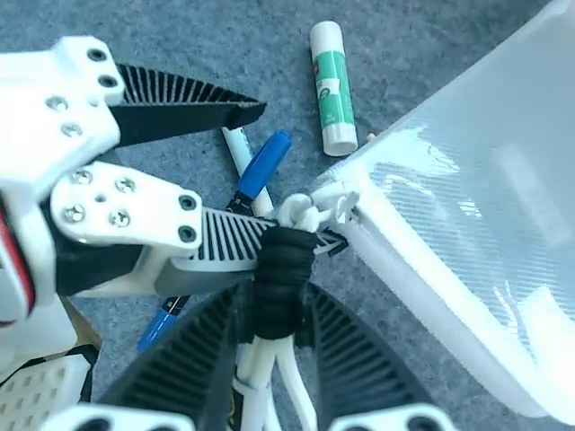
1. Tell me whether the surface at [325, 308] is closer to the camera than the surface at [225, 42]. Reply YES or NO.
YES
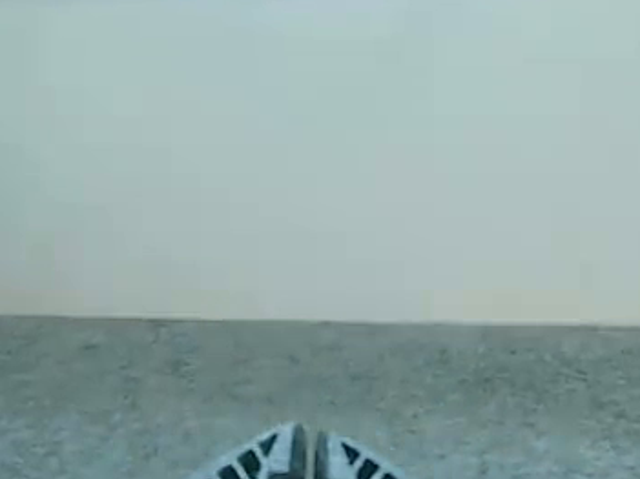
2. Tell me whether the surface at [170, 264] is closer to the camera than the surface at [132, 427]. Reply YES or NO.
NO
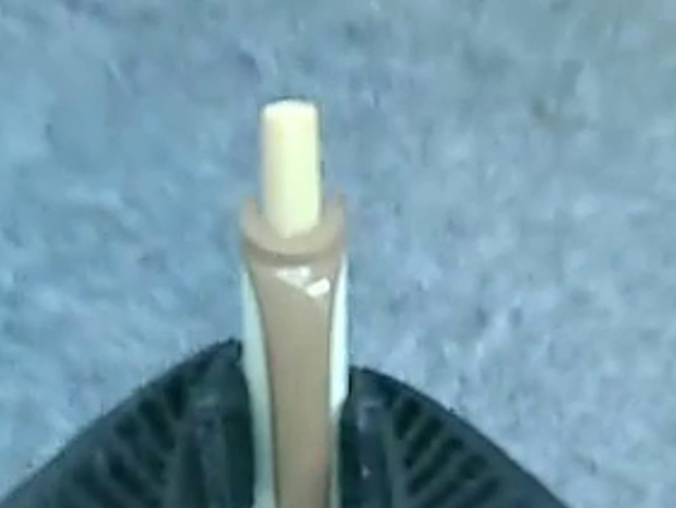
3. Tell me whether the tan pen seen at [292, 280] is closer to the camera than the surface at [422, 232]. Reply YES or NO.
YES
